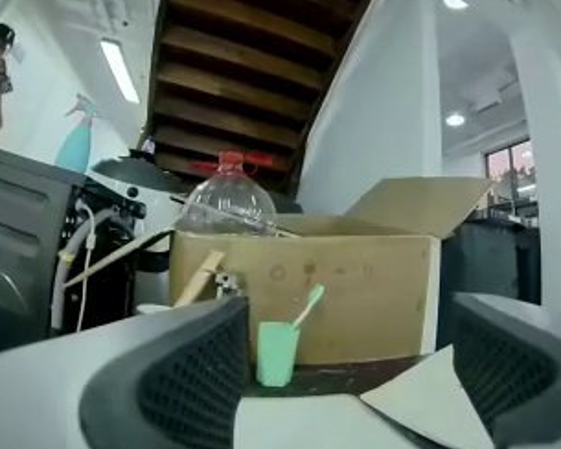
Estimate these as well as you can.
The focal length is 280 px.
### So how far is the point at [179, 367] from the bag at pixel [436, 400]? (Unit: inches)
It's about 14.9 in.

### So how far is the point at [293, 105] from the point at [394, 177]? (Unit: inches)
It's about 48.3 in.

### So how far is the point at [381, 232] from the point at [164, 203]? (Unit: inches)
It's about 40.8 in.

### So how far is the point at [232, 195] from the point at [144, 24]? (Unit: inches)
It's about 97.5 in.

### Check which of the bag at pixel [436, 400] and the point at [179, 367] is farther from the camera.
The bag at pixel [436, 400].

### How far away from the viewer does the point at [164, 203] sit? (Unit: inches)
About 53.6 in.

